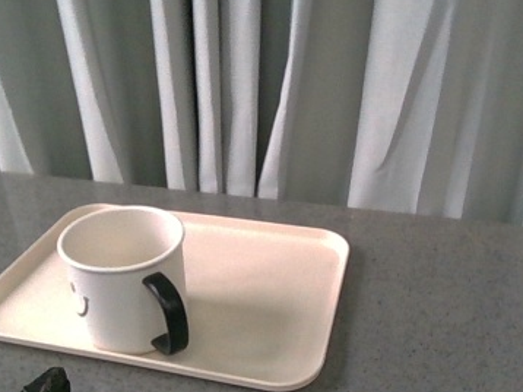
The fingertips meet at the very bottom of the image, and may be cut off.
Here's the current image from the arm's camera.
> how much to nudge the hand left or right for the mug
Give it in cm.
12.9 centimeters left.
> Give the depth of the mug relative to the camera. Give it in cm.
49.2 centimeters.
